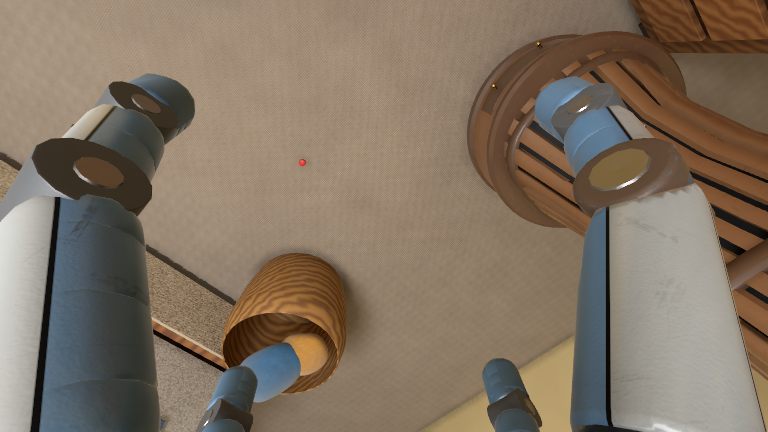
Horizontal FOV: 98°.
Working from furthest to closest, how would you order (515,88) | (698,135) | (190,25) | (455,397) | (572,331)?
(455,397) → (572,331) → (190,25) → (515,88) → (698,135)

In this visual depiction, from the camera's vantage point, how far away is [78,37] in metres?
1.08

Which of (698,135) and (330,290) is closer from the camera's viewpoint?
(698,135)

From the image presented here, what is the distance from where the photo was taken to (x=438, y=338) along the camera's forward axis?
1.73m

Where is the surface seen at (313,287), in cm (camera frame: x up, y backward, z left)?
(-26.8, -126.2, 26.5)

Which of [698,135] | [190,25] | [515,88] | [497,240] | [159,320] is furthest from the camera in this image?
[497,240]

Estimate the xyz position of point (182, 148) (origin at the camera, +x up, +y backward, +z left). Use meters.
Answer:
(0.251, -1.252, 0.750)

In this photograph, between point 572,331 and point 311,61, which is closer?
point 311,61

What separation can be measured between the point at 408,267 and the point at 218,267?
0.84 meters

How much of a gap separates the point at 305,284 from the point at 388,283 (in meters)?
0.45

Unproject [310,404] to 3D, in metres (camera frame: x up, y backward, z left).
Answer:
(-1.075, -1.918, 0.419)

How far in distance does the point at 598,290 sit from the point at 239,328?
153.4cm

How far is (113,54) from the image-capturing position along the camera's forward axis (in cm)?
110.8

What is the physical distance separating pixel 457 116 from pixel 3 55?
1.53 meters

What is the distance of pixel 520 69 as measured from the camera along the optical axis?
3.267 feet

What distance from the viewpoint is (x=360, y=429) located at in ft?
6.69

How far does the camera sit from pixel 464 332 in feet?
5.65

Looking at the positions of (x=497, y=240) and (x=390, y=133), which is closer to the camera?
(x=390, y=133)

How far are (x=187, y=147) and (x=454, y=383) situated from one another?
69.48 inches

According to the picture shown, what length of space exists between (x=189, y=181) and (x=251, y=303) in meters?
0.55

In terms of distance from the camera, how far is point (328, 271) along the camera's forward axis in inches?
56.27

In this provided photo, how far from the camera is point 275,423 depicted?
6.492ft

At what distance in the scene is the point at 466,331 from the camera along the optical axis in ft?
5.64
